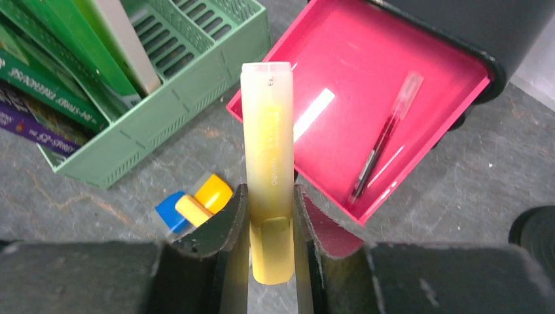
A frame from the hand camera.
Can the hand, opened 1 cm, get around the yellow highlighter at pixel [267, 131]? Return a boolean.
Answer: false
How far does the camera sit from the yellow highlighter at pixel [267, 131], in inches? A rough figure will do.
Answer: 5 in
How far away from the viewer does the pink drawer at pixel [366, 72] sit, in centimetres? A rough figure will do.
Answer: 28 cm
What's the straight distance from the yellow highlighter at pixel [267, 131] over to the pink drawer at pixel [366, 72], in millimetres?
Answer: 198 mm
